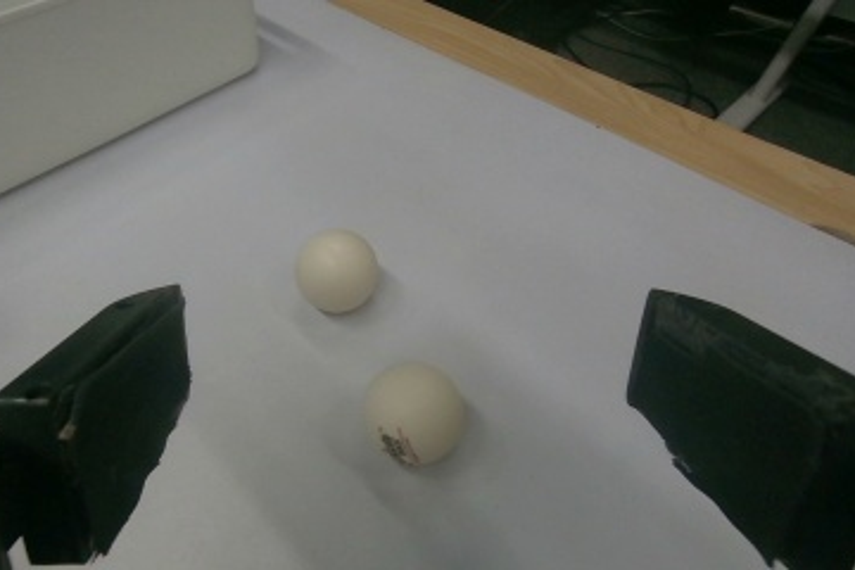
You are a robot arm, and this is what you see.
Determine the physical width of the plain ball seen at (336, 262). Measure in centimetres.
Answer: The real width of the plain ball seen at (336, 262) is roughly 3.8 cm.
